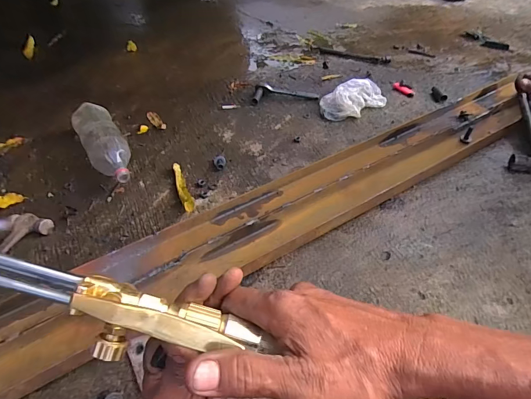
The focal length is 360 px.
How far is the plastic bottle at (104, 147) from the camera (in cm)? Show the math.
Opposite edges: (84, 102), (124, 183)
Actual size: about 21.4 cm
Size in pixels = sqrt((124 - 84)^2 + (183 - 102)^2) = 90 px
Depth = focal length * actual size / size in pixels = 360 * 21.4 / 90 = 85.6 cm
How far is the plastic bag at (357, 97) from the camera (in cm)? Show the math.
Opposite edges: (321, 114), (380, 88)
Actual size: about 18.2 cm
Size in pixels = sqrt((380 - 321)^2 + (114 - 88)^2) = 64 px
Depth = focal length * actual size / size in pixels = 360 * 18.2 / 64 = 102.4 cm
